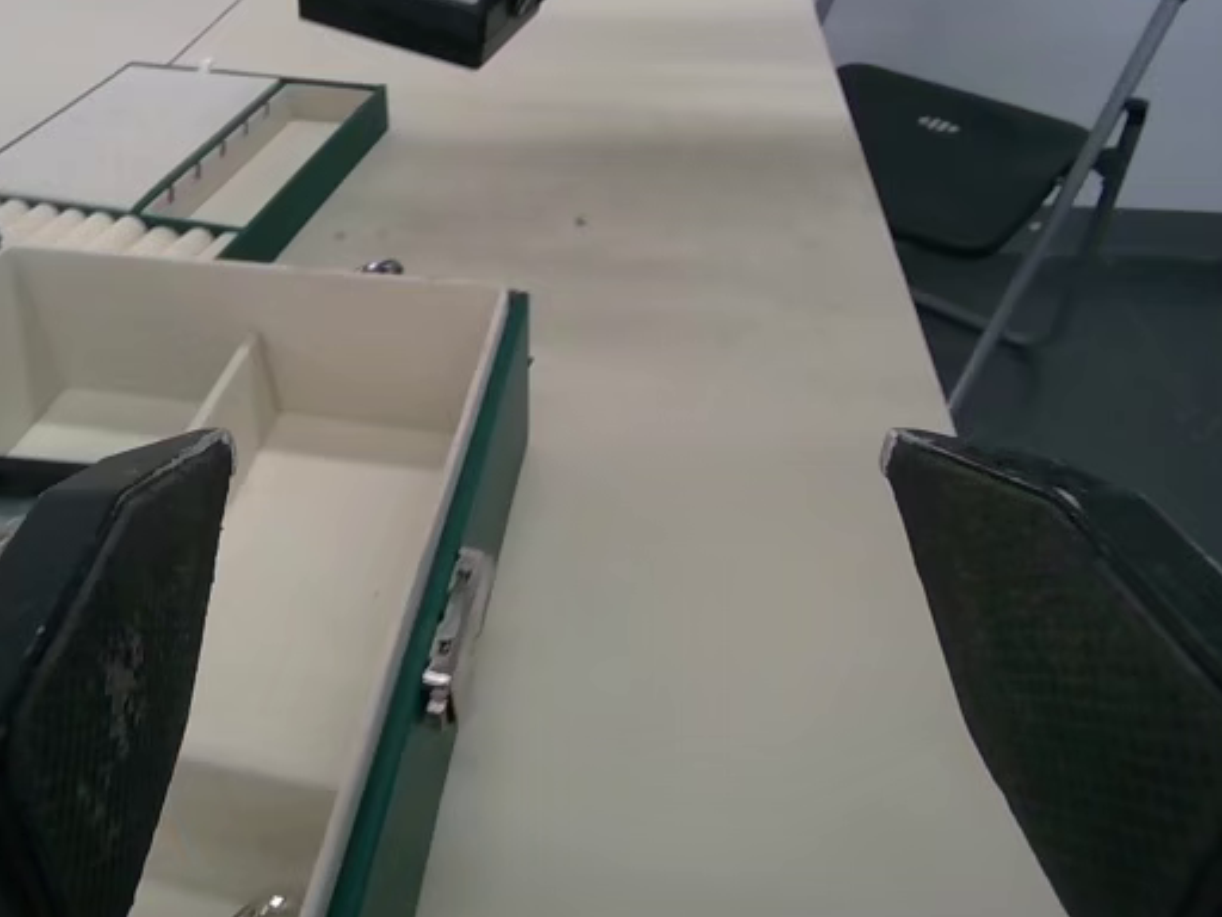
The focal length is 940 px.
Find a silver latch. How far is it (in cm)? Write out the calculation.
Position in the image: (447, 669)
Opposite edges: (434, 725), (477, 551)
Apparent span = sqrt((477 - 434)^2 + (725 - 551)^2) = 179 px
Physical span ≈ 3.5 cm
Depth = focal length * physical span / apparent span = 940 * 3.5 / 179 = 18.4 cm
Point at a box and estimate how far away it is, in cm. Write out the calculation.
Position in the image: (173, 161)
Opposite edges: (6, 148), (343, 174)
Apparent span = sqrt((343 - 6)^2 + (174 - 148)^2) = 338 px
Physical span ≈ 15.8 cm
Depth = focal length * physical span / apparent span = 940 * 15.8 / 338 = 43.9 cm
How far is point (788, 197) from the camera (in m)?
0.409
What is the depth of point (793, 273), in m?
0.362
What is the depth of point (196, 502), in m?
0.089
